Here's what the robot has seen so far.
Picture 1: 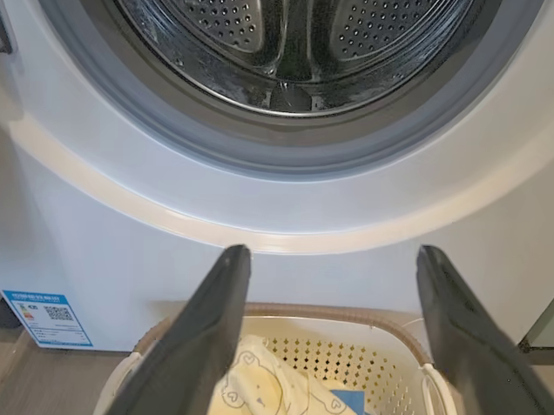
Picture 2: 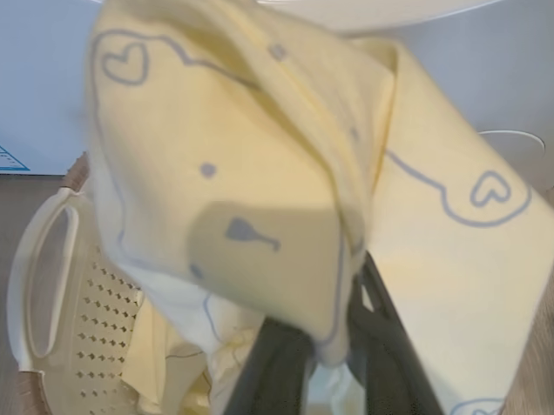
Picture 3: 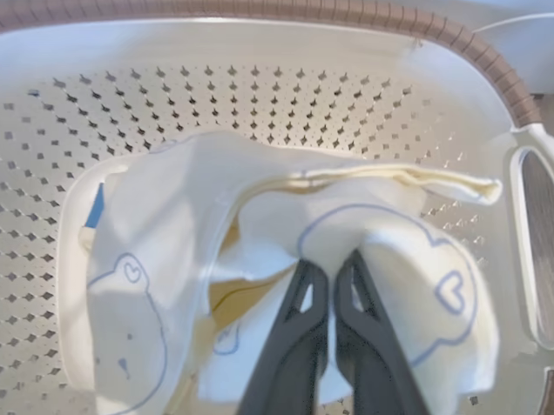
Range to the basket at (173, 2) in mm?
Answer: 194
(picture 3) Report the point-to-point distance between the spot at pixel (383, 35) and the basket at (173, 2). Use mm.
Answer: 99
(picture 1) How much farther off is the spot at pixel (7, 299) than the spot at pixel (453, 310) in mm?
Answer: 423
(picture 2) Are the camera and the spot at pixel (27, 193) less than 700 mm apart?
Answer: Yes.
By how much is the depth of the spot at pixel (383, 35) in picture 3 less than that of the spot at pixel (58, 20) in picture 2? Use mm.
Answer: 39
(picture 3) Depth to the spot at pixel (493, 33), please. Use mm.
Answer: 235
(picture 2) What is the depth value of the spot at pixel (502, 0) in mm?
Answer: 200
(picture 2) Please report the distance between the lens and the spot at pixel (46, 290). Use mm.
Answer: 316
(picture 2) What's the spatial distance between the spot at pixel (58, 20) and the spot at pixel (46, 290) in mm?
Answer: 180
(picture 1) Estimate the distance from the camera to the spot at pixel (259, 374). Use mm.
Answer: 408
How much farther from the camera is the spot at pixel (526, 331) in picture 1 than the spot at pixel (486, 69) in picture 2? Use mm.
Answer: 230
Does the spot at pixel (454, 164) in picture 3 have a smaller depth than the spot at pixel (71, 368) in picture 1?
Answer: Yes.
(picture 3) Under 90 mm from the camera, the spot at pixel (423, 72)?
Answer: No.
